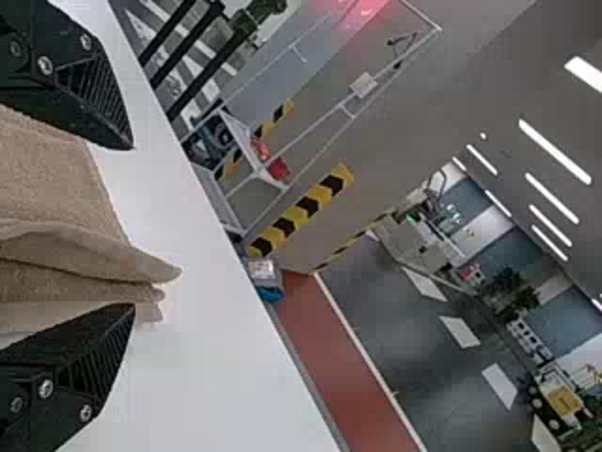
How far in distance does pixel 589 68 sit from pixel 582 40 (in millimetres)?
1271

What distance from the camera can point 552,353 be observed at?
12371mm

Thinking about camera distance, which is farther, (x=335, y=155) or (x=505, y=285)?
(x=505, y=285)

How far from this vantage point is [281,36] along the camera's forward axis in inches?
105.96

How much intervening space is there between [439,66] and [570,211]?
20.667ft

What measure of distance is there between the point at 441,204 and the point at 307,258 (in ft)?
33.12

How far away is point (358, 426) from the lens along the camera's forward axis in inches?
88.92

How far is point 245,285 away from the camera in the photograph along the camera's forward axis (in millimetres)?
496

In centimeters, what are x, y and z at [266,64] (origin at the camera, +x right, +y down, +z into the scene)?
(-23.4, -106.7, 269.1)

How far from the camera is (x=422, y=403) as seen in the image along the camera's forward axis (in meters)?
3.23

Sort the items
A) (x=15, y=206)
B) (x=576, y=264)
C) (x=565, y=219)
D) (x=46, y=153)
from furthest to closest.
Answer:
(x=576, y=264) → (x=565, y=219) → (x=46, y=153) → (x=15, y=206)

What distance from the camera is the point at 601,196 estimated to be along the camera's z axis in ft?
17.89

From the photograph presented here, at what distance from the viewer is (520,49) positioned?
2.16 meters

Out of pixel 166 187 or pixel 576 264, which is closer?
pixel 166 187

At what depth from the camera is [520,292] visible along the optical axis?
12621 millimetres

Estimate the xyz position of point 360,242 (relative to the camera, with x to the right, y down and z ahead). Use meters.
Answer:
(0.793, 0.215, 5.581)

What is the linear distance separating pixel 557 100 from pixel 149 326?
17.273ft

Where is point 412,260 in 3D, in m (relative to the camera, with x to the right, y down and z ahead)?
(2.018, 0.630, 7.505)

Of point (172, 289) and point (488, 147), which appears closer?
point (172, 289)

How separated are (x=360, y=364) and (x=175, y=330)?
8.788ft

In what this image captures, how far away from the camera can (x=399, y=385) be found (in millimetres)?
3131

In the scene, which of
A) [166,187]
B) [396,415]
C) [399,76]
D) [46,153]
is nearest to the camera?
[46,153]

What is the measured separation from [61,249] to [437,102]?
2175 mm
